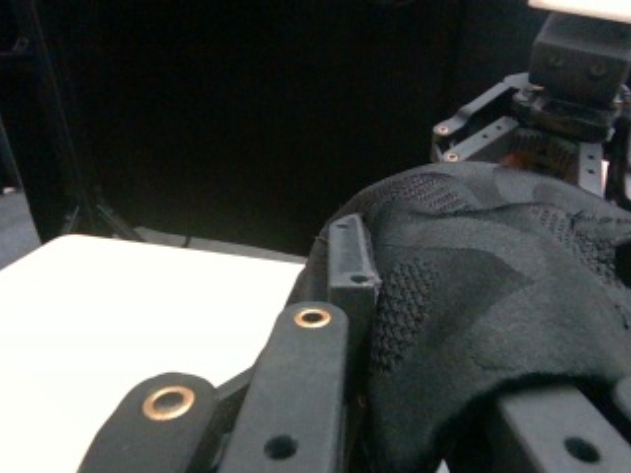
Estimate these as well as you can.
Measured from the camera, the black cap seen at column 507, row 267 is 72 mm away.
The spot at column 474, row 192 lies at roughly 98 mm from the camera.
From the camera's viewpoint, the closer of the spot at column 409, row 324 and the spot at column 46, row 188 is the spot at column 409, row 324.
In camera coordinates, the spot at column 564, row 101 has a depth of 224 mm.
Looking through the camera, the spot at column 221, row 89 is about 1000 mm away.
